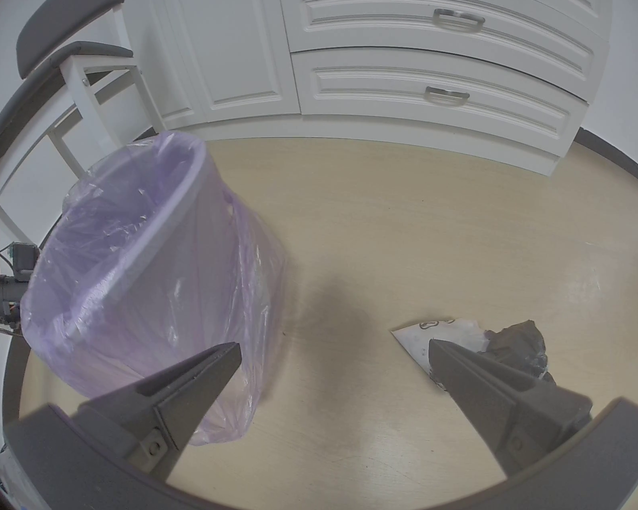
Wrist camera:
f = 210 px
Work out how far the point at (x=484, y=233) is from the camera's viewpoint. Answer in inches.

13

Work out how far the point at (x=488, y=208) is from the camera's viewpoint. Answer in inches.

14

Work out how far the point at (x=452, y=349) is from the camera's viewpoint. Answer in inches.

3

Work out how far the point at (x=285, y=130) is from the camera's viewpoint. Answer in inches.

24

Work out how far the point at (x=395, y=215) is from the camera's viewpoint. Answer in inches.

15

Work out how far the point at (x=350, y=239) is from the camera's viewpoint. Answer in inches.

15

